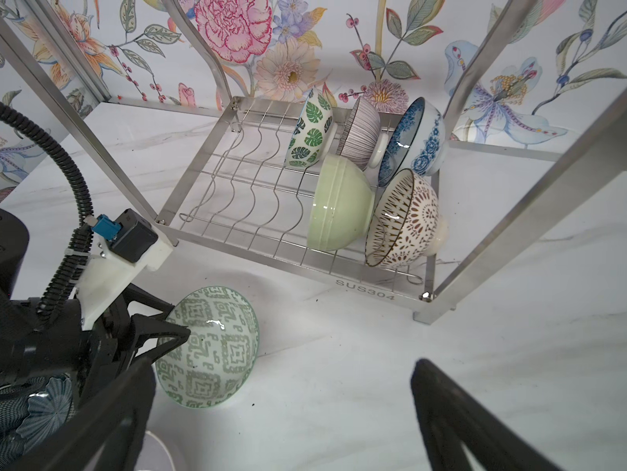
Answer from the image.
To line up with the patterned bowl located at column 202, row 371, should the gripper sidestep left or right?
left
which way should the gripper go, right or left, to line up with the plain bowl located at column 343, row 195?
right
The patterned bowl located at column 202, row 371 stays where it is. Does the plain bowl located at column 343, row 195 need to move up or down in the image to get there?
down
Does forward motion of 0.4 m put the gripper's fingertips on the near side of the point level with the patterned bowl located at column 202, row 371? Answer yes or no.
No
